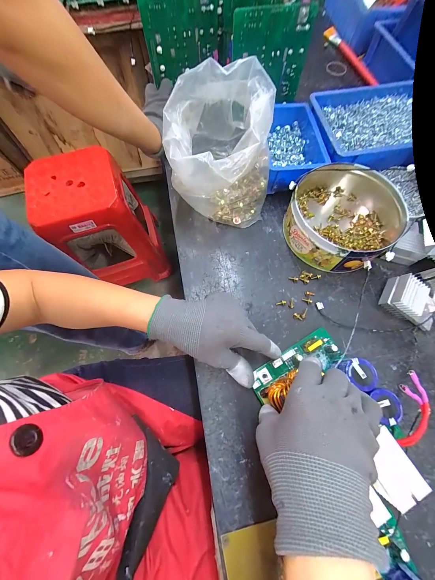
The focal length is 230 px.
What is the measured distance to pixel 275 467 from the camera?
17.2 centimetres

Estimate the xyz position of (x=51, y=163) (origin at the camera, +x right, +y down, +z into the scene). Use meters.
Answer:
(-0.590, -0.448, 0.805)

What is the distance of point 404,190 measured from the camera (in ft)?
1.216

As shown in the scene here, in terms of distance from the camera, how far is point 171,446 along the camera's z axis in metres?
0.424

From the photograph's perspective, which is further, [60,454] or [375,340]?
[375,340]

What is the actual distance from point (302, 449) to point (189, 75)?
0.406 m

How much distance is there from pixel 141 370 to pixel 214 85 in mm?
477

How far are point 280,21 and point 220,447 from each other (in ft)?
1.912

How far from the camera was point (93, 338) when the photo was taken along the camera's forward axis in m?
0.669

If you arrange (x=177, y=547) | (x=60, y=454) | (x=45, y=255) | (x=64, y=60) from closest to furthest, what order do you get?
(x=60, y=454) < (x=64, y=60) < (x=177, y=547) < (x=45, y=255)

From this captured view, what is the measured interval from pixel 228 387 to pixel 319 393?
127 mm

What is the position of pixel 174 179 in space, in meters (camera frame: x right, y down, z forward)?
(-0.065, -0.165, 0.339)

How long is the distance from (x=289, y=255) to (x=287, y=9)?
34.1 centimetres

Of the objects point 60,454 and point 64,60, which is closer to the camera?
point 60,454

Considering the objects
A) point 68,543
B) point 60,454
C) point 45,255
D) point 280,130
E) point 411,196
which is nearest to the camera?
point 68,543

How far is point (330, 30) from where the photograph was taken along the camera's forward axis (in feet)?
1.810

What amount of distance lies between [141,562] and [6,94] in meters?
1.447

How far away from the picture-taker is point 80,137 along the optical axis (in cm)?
107.9

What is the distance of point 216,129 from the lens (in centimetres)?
35.4

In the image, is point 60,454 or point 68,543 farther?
point 60,454

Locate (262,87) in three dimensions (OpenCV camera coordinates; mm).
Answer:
(56, -251, 281)

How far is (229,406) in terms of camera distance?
276 mm

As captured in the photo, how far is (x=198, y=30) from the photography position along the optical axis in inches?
14.35
